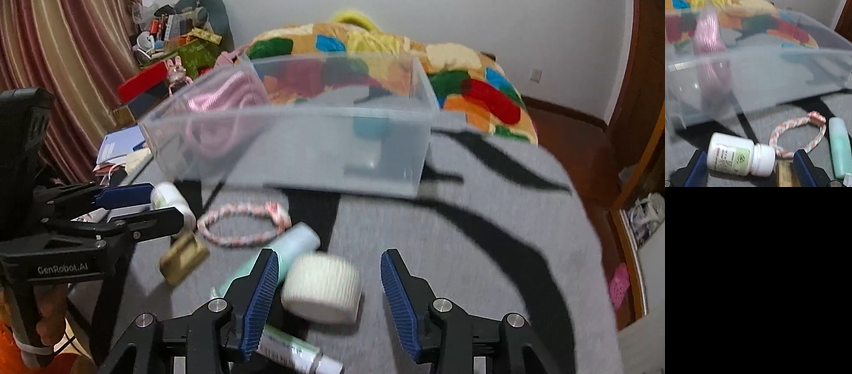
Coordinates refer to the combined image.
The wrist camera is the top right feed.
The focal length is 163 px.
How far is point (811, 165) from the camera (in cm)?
9.2
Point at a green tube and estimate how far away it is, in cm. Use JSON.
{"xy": [840, 148], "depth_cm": 14.3}
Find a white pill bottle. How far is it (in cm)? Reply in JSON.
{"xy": [740, 158], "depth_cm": 11.1}
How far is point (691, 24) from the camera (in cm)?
20.7
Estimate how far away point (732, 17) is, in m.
0.225
